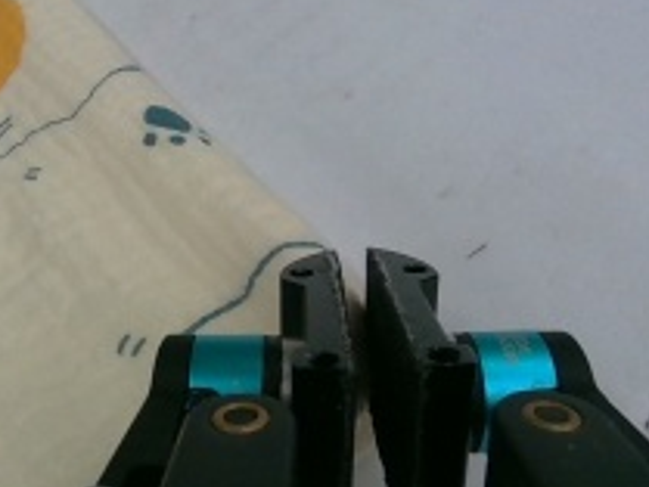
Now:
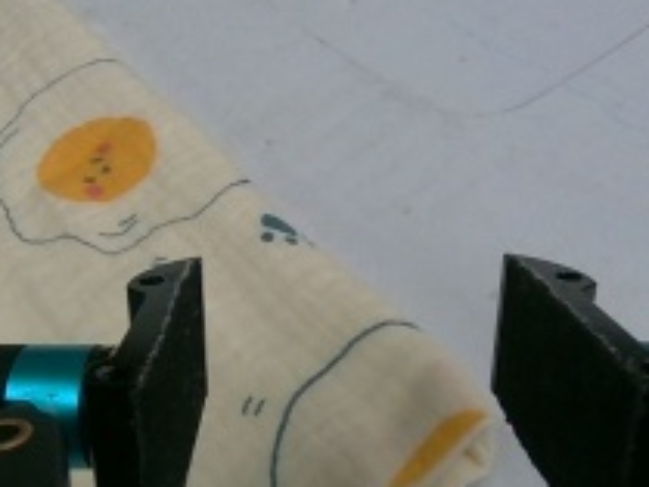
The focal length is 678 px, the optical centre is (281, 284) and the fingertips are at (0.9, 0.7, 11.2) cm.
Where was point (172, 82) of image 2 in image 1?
out of view
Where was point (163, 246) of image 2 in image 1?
[37, 154]
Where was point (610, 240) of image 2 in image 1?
[589, 125]
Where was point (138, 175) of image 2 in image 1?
[9, 67]
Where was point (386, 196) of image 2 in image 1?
[325, 79]
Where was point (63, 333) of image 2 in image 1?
out of view
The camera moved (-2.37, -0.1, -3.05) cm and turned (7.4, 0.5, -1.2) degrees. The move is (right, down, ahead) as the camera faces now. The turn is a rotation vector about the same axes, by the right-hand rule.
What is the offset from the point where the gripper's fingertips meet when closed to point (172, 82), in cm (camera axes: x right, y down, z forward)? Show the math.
Same point in image 1: out of view, so can't triangulate
Estimated depth ≈ 23.3 cm
Right of the camera = (x − centre x) × depth ÷ focal length = (172 − 281) × 23.3 ÷ 678 = -3.7 cm
Down from the camera = (y − centre y) × depth ÷ focal length = (82 − 284) × 23.3 ÷ 678 = -6.9 cm
Offset = (right, down, depth) − fingertips = (-3.7, -6.9, 23.3) − (0.9, 0.7, 11.2) = (-4.6, -7.6, 12.1) cm
Is that point where the fingertips would close? no
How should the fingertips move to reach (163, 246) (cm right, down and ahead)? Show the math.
Same point in image 1: (37, 154)
Lens distortion: small
Without the rotation = (37, 154) rotated by (-7.4, -0.5, 1.2) degrees = (36, 238)
Parallax in x = 36 − 163 = -127 px
Pixels from centre = 36 − 281 = -245 px
Depth = (focal length × move right − pixels from centre × move ahead) ÷ parallax = (678 × (-2.37) − (-245) × (-3.05)) ÷ (-127) = (-1606.86 − 747.25) ÷ (-127) = -2354.11 ÷ (-127) = 18.5 cm
Right of the camera = (x − centre x) × depth ÷ focal length = (163 − 281) × 18.5 ÷ 678 = -3.2 cm
Down from the camera = (y − centre y) × depth ÷ focal length = (246 − 284) × 18.5 ÷ 678 = -1.0 cm
Offset = (right, down, depth) − fingertips = (-3.2, -1.0, 18.5) − (0.9, 0.7, 11.2) = (-4.1, -1.7, 7.3) cm
Is that point where the fingertips would close? no
